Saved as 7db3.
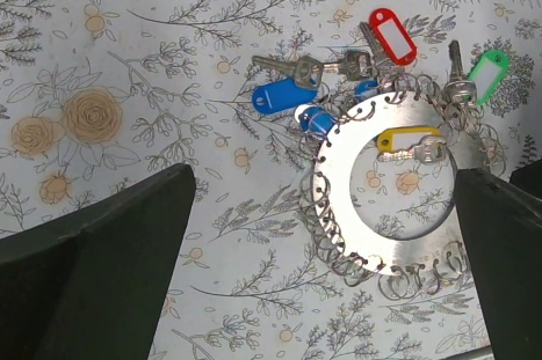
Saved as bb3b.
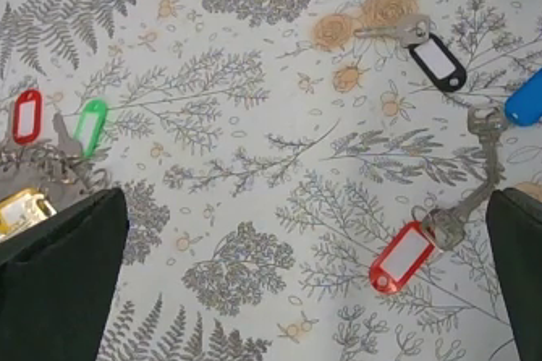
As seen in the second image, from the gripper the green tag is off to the left.
